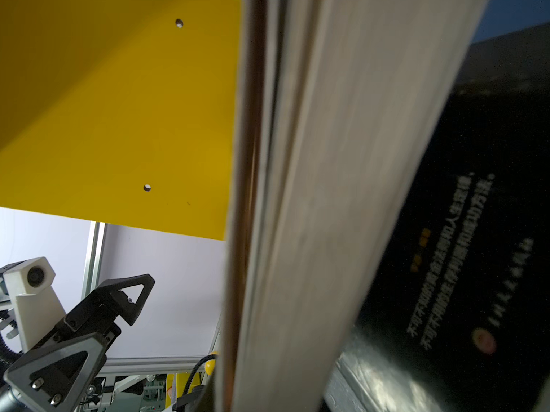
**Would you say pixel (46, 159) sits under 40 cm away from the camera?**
Yes.

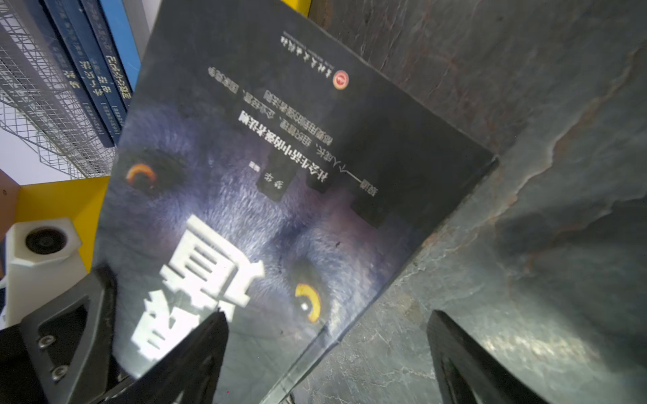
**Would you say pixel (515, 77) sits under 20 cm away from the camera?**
Yes.

